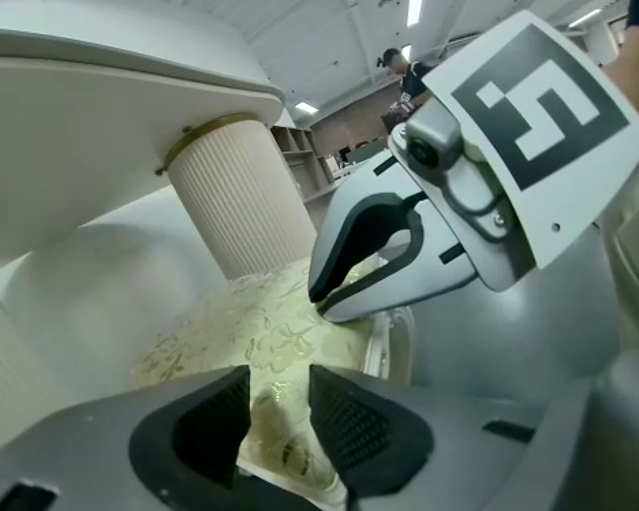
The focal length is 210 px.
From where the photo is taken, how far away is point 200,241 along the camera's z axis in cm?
72.2

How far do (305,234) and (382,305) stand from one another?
40.8 cm

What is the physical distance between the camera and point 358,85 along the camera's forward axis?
4.958 m

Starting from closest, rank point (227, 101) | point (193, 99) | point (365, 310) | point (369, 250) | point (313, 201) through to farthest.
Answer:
point (365, 310), point (369, 250), point (193, 99), point (227, 101), point (313, 201)

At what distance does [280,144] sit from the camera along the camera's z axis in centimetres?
139.8

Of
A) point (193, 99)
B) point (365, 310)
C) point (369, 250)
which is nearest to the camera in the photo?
point (365, 310)

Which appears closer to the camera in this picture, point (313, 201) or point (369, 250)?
point (369, 250)

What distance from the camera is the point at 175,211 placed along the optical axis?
65.2 cm

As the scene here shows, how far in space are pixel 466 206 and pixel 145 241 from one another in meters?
0.769

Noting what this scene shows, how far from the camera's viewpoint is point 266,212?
0.435m

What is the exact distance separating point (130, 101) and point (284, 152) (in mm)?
1243

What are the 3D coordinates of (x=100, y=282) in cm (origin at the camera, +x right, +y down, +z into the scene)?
(-60.0, 6.8, 37.1)

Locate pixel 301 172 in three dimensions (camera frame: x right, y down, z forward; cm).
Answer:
(-13.9, -69.1, 165.6)

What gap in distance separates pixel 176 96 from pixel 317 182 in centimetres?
166.9

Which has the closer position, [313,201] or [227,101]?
[227,101]

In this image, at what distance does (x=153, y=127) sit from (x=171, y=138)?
7.4 cm

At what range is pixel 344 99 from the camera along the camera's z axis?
5.278 meters

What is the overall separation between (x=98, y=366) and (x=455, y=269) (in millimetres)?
728

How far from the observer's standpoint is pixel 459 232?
0.103m

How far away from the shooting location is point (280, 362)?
0.422 feet

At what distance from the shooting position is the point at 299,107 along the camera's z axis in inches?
168.06

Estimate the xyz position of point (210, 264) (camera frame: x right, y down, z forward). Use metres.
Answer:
(-0.431, 0.033, 0.744)

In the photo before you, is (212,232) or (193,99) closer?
(193,99)
